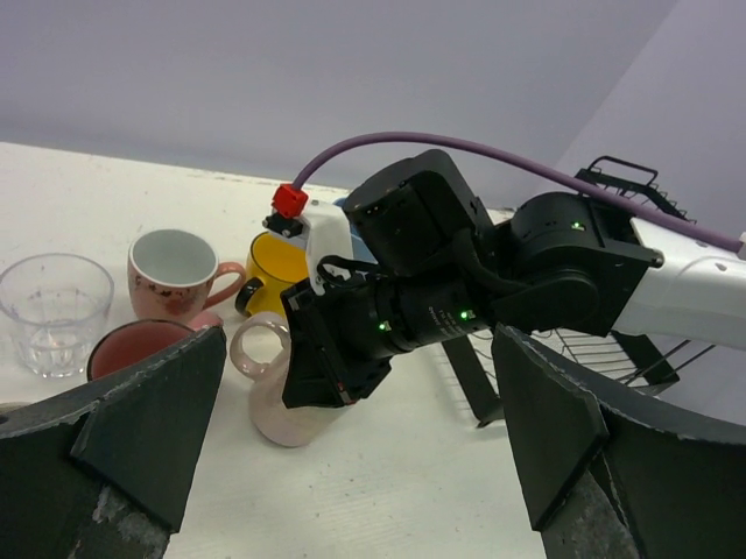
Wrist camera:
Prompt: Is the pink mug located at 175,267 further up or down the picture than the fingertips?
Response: up

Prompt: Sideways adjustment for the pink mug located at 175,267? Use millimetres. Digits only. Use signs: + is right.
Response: -194

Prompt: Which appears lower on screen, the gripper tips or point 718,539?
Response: point 718,539

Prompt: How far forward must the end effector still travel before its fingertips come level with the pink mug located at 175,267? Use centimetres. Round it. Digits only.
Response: 23

